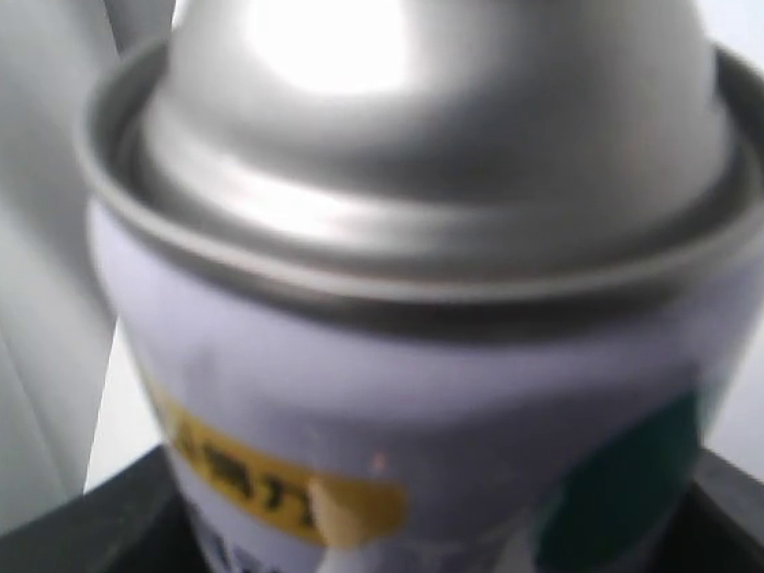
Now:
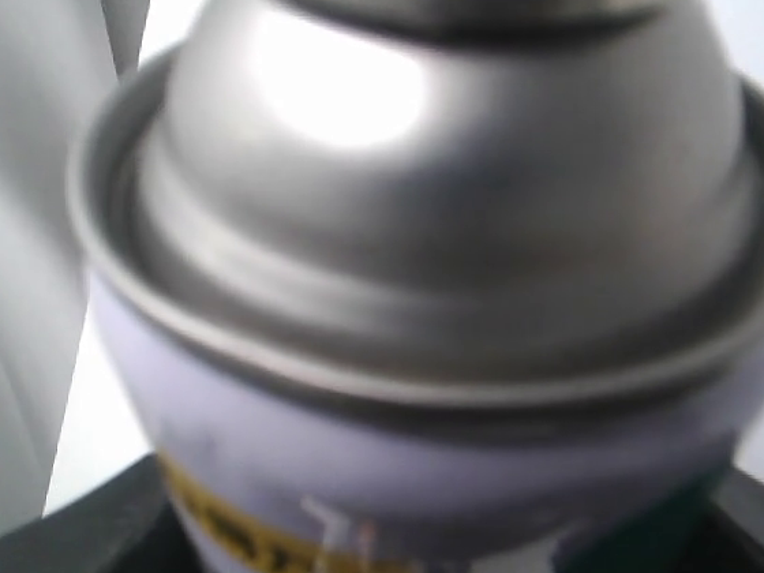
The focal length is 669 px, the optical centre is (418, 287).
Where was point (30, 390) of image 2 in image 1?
[58, 424]
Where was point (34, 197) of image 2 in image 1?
[60, 234]
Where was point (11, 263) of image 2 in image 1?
[38, 300]
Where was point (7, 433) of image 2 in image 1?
[36, 467]
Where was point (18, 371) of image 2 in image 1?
[46, 405]
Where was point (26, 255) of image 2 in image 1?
[52, 291]
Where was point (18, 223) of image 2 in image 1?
[44, 260]
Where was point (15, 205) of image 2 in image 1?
[41, 243]
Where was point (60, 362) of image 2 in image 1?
[87, 395]
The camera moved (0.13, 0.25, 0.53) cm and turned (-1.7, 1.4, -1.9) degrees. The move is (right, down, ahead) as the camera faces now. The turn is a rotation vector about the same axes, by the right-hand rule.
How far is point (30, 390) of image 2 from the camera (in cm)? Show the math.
Match in image 1: (58, 424)
Lens distortion: small
With the camera's turn undone = (58, 424) rotated by (1.7, -1.4, 1.9) degrees = (35, 393)
Disparity in x = 35 − 30 = 5 px, too small to triangulate
Estimated depth ≈ 73.8 cm
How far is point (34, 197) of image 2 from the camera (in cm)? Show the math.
Match in image 1: (60, 234)
Lens distortion: small
With the camera's turn undone = (60, 234) rotated by (1.7, -1.4, 1.9) degrees = (40, 201)
Disparity in x = 40 − 34 = 6 px, too small to triangulate
Estimated depth ≈ 65.1 cm
